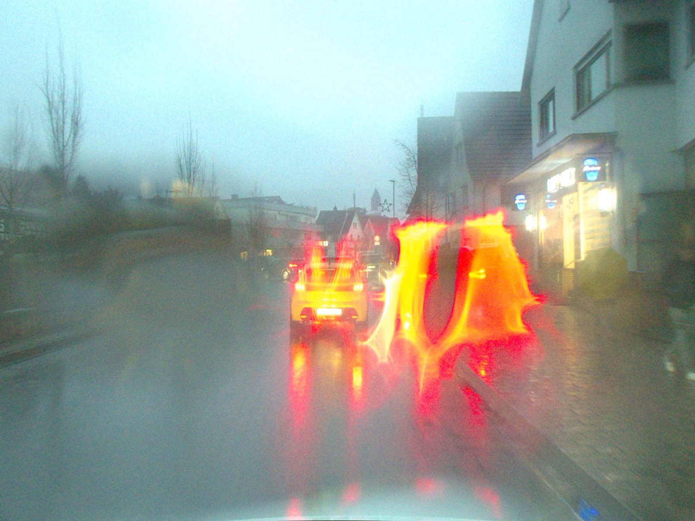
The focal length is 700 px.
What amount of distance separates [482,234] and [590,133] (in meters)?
20.6

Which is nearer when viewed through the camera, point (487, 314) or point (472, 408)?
point (472, 408)

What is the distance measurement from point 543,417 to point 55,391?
5308mm

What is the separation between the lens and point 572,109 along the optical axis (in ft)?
60.4

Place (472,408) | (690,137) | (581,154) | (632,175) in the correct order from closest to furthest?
(472,408)
(690,137)
(632,175)
(581,154)

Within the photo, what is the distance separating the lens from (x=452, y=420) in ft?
22.2

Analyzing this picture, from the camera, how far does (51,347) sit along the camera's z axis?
11356 millimetres

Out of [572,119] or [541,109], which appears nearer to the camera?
[572,119]

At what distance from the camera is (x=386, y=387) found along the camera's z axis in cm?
852

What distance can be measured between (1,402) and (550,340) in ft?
29.5

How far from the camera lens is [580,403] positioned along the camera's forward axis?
7335mm

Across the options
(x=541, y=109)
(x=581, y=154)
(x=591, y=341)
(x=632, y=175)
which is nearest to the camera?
(x=591, y=341)

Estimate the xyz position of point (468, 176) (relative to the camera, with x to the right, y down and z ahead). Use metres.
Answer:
(6.30, -4.20, 36.64)

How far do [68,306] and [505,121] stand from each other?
94.1 ft

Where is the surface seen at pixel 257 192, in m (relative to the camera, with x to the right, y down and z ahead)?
(-8.13, -5.89, 63.38)

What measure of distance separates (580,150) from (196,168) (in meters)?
18.2

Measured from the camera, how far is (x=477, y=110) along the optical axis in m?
38.1

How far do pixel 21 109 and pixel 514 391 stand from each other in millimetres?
20770

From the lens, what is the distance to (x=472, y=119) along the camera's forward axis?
37.7 m

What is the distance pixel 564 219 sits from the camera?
19453 millimetres

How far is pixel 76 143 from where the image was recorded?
1616 cm

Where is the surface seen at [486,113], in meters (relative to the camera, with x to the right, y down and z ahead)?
(7.45, -7.50, 37.85)

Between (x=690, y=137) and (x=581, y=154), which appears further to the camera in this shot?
(x=581, y=154)
